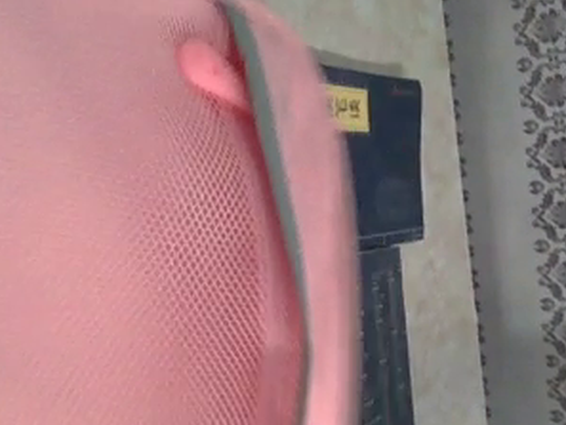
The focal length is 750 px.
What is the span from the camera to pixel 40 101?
21.1 cm

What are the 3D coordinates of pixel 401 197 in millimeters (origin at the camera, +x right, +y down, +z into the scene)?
(94, -11, 603)

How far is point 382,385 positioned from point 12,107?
1.315ft

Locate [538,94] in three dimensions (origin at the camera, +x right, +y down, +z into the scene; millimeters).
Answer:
(247, -113, 746)

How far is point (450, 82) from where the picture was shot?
28.17 inches

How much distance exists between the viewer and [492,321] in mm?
793

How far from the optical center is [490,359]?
2.619ft

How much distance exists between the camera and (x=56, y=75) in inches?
8.46

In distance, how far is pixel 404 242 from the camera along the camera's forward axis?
60.6 centimetres

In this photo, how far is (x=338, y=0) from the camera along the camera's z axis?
573mm

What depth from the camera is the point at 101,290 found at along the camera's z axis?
21.2cm

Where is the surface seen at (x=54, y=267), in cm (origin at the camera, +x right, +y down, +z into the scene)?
(-6.3, 1.5, 20.6)

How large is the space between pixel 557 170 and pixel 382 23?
0.813 ft

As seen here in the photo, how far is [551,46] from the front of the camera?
735mm

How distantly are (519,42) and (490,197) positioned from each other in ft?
0.50
